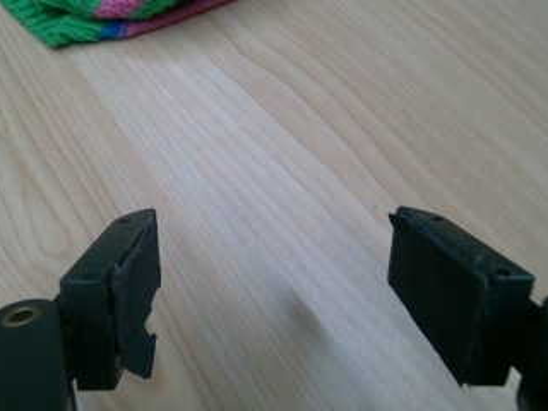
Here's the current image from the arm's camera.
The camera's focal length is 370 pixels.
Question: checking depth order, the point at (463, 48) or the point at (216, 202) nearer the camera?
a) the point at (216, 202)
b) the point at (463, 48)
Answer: a) the point at (216, 202)

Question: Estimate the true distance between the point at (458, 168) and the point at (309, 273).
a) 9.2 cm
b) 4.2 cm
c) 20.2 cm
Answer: a) 9.2 cm

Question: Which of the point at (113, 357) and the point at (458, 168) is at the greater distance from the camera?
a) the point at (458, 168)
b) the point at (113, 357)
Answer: a) the point at (458, 168)

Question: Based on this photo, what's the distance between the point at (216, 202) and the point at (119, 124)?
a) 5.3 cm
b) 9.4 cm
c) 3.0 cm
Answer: a) 5.3 cm

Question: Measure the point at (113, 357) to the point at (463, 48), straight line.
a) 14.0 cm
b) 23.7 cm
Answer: b) 23.7 cm

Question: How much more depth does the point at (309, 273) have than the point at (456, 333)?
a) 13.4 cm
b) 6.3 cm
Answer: b) 6.3 cm

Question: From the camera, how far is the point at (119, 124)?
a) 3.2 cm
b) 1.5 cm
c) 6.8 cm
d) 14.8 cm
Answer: d) 14.8 cm

